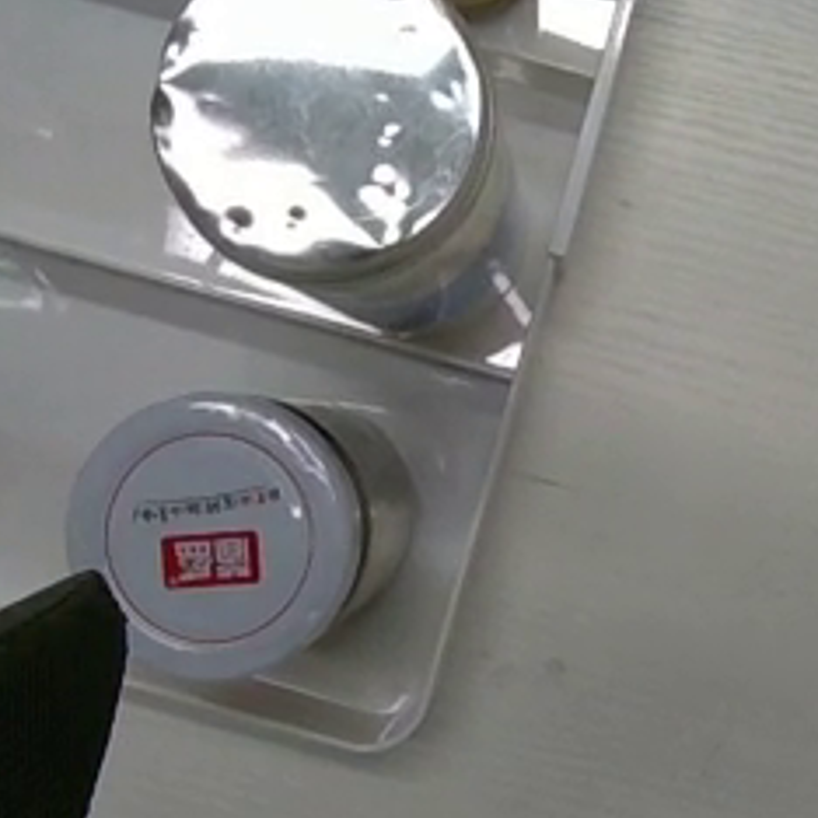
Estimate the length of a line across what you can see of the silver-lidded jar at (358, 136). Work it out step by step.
Real span ≈ 5.6 cm
Edges: (169, 184), (492, 103)
Apparent span = sqrt((492 - 169)^2 + (184 - 103)^2) = 333 px
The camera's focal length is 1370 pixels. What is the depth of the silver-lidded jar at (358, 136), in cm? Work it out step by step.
Distance from the camera = focal length * real span / apparent span = 1370 * 5.6 / 333 = 23.0 cm
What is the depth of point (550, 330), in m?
0.39
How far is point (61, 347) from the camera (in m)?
0.39
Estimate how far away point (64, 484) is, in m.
0.39
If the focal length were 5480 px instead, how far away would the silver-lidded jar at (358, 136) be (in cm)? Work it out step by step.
Distance from the camera = focal length * real span / apparent span = 5480 * 5.6 / 333 = 92.2 cm
